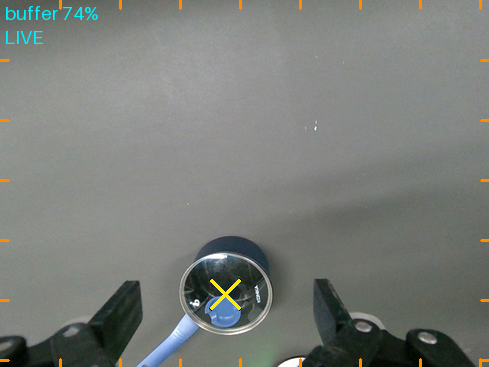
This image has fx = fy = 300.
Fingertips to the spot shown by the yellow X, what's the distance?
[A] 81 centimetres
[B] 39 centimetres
[B] 39 centimetres
